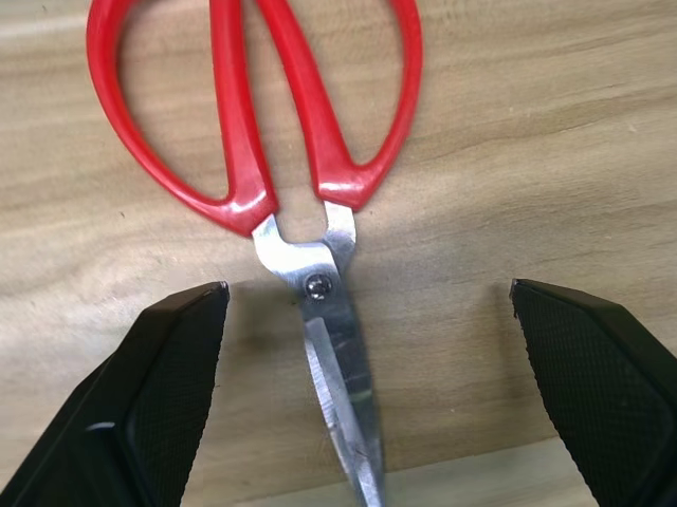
Where in the image can you see the red-handled scissors?
(246, 158)
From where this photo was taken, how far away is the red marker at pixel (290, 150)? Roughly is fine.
No red marker in view, so I can't say.
Kindly provide the distance between the spot at pixel (13, 229) and the spot at pixel (305, 424). Roughly is fine.
9 cm
